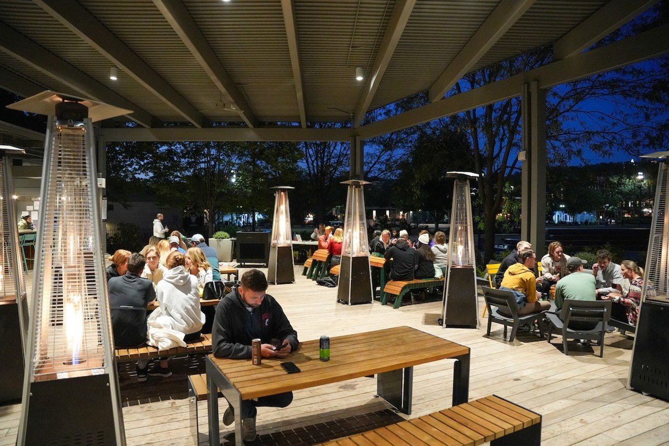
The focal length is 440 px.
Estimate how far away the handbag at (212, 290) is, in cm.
493.8
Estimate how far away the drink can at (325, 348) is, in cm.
292.6
